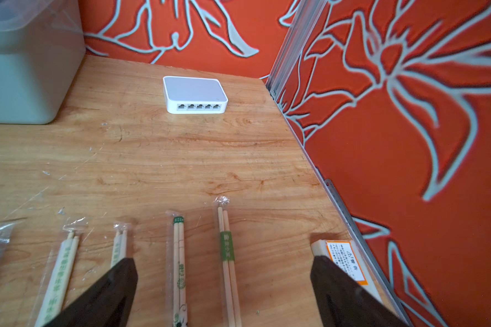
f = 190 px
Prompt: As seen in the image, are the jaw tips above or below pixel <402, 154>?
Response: Below

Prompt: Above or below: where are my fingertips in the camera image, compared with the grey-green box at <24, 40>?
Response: Below

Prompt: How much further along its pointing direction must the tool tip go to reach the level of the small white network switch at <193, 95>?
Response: About 260 mm

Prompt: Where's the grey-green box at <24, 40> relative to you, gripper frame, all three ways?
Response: 181 mm left, then 104 mm up, then 129 mm forward

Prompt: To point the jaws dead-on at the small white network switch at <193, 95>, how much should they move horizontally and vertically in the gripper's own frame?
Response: 54 mm left, then 41 mm up

